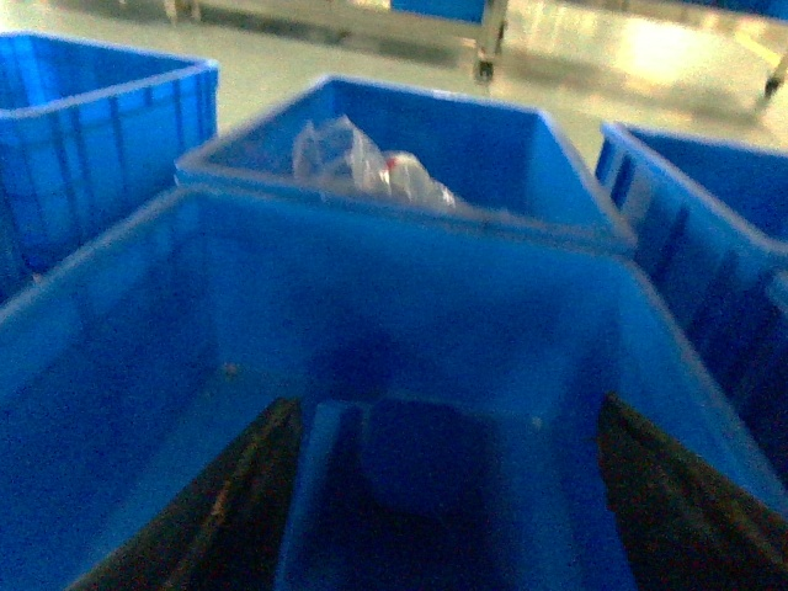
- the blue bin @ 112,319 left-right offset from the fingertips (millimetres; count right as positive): -166
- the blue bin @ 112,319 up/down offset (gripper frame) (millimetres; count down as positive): 72
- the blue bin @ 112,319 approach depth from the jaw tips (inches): 6.1
